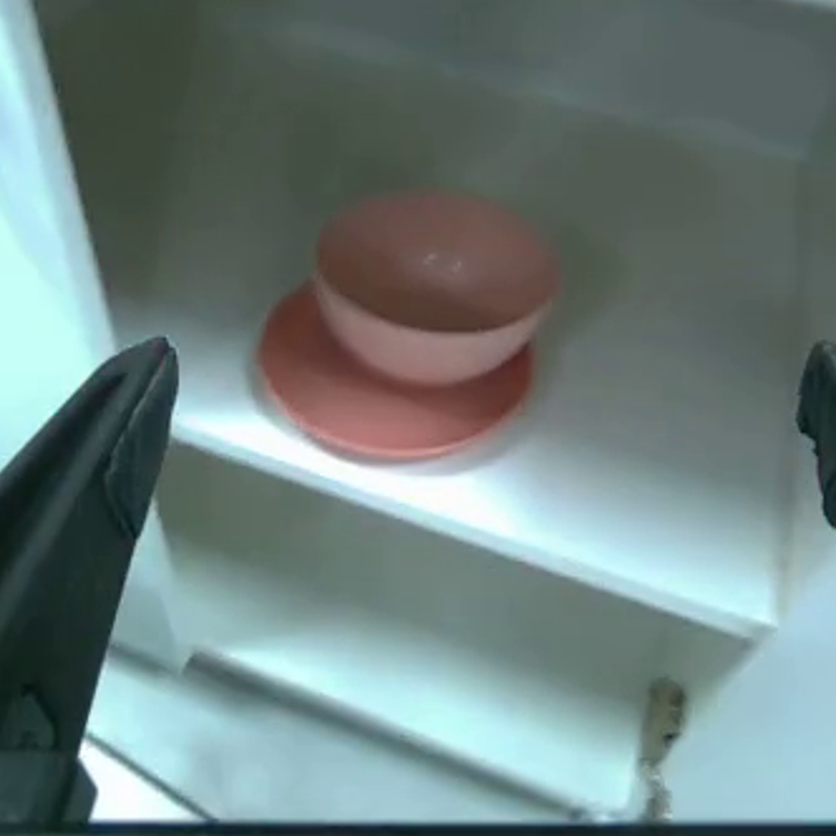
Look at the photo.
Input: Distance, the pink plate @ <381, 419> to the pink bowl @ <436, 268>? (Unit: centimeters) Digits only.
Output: 11.0
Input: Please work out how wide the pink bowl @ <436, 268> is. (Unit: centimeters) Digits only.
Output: 13.3
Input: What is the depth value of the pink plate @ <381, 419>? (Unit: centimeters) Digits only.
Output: 45.6
